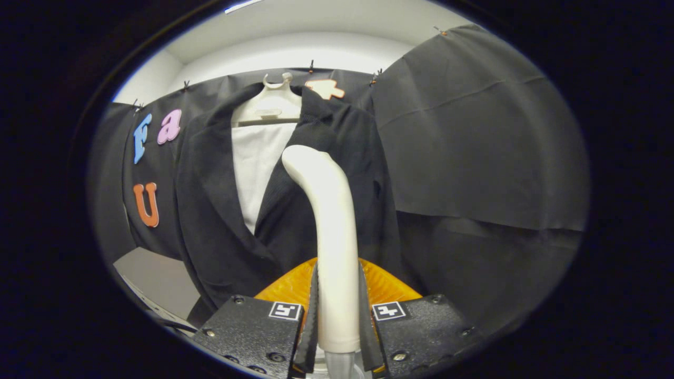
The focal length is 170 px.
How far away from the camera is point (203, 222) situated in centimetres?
18.9

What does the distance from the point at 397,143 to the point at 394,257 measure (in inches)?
17.75

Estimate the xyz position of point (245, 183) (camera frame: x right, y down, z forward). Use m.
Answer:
(-0.143, -0.015, 0.222)

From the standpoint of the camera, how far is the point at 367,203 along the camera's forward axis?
26.4 cm

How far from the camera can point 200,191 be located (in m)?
0.183

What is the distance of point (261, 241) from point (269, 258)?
30mm

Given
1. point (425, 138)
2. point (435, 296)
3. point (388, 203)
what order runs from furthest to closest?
point (425, 138) → point (388, 203) → point (435, 296)

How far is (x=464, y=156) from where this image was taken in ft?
1.102

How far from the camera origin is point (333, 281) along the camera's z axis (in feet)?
0.322

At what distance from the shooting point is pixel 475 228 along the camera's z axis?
317 mm

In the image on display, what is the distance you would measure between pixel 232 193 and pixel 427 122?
1.751 feet

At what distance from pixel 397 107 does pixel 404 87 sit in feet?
0.336

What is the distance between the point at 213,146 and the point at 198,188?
0.258ft

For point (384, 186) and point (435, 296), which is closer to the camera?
point (435, 296)

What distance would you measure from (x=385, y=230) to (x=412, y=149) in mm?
355

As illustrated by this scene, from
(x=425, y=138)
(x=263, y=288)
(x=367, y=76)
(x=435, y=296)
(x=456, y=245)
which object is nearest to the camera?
(x=435, y=296)

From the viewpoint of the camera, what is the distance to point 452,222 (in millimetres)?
378

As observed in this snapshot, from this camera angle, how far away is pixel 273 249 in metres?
0.223

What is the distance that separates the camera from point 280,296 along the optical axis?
0.077 m

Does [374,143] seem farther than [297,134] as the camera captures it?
Yes

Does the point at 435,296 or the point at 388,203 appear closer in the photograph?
the point at 435,296

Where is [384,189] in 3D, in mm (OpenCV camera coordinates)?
(76, -5, 294)

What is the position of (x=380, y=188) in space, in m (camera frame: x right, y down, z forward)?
(0.067, -0.007, 0.286)
